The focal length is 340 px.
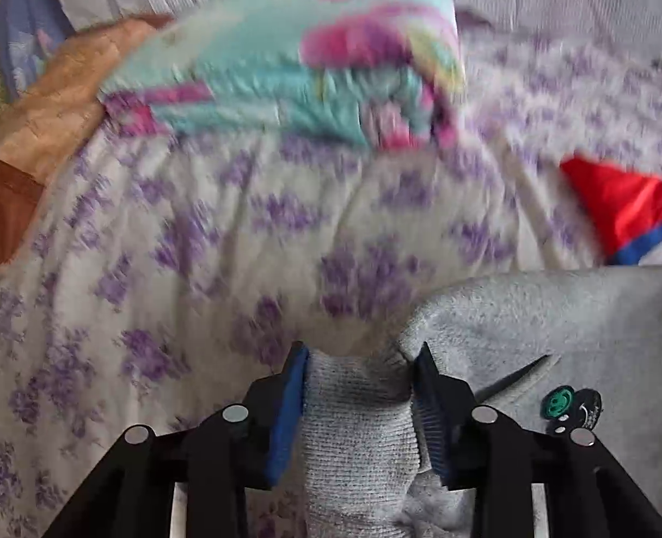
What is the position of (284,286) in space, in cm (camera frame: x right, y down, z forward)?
(-3.2, 1.2, 23.0)

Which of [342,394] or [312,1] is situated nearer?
[342,394]

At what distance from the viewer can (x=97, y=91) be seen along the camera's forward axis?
1.167ft

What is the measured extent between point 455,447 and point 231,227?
23.2 centimetres

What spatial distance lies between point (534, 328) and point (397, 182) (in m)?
0.190

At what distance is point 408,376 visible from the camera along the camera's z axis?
11.8 cm

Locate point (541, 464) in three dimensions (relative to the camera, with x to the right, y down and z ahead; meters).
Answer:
(0.050, 0.048, 0.059)

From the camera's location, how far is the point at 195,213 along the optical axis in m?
0.268

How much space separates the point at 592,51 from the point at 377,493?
0.749 meters

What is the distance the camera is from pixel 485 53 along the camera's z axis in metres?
0.461

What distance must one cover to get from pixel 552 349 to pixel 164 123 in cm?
42.5

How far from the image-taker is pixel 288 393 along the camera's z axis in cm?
9.7

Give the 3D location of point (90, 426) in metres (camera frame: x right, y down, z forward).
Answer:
(-0.172, 0.108, 0.171)

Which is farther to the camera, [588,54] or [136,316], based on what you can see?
[588,54]

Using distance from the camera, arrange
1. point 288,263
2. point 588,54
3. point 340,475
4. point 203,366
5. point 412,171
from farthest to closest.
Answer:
point 588,54
point 412,171
point 288,263
point 203,366
point 340,475

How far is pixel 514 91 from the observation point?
0.410 meters

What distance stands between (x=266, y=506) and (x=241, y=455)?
0.394 ft

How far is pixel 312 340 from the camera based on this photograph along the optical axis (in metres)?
0.211

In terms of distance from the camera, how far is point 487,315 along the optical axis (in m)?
0.122

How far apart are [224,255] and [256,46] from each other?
21.7 centimetres

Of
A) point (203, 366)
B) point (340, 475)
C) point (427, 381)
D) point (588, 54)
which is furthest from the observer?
point (588, 54)

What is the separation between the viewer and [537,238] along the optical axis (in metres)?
0.256

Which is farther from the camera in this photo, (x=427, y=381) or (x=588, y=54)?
(x=588, y=54)
